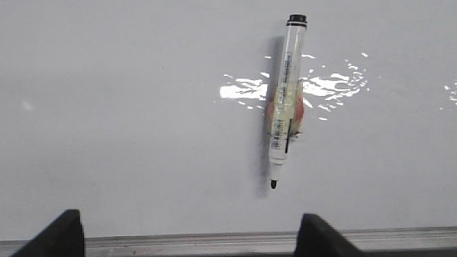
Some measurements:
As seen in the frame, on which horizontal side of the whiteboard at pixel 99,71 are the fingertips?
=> Right.
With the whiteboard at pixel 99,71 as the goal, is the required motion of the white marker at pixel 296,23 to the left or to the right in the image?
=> Left.
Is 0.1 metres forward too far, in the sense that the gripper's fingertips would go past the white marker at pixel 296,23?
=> No.
